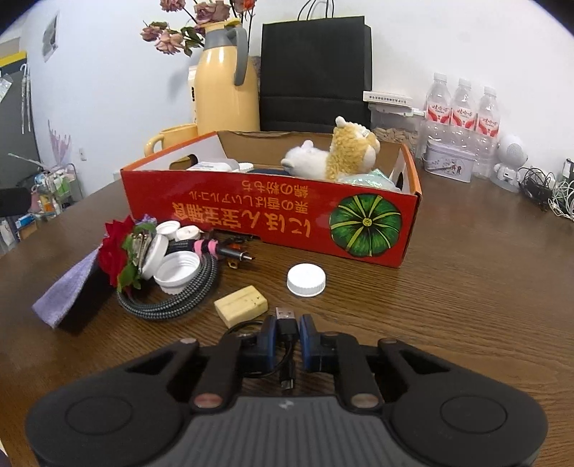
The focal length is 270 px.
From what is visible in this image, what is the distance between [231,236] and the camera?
26.3cm

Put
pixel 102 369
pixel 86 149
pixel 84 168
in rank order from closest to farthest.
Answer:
pixel 102 369, pixel 86 149, pixel 84 168

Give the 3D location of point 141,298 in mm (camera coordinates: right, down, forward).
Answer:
(-121, 33, 196)

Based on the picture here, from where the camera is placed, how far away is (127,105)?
2.825 ft

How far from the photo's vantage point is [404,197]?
18.3cm

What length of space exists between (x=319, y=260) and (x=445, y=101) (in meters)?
0.537

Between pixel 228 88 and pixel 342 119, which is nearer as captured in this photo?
pixel 342 119

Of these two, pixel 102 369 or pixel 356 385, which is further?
pixel 102 369

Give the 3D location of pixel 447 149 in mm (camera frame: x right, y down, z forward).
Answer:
(319, -219, 432)

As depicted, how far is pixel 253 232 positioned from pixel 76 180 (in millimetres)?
1833

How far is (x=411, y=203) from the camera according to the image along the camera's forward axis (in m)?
0.184

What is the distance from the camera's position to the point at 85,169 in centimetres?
124.4

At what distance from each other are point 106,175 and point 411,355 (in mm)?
1603

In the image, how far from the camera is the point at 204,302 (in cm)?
19.5

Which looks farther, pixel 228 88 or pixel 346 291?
pixel 228 88

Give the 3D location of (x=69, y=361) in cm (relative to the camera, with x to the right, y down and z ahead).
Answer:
(-16.5, 7.8, 14.0)

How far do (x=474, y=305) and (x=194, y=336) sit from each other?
0.221 metres

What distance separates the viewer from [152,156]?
31.5cm

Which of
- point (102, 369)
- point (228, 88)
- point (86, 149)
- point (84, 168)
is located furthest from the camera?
point (84, 168)

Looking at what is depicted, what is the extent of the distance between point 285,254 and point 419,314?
127 mm

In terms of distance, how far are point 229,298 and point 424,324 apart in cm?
14.1

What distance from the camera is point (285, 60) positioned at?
0.487 meters

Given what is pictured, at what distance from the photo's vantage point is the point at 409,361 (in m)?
0.077
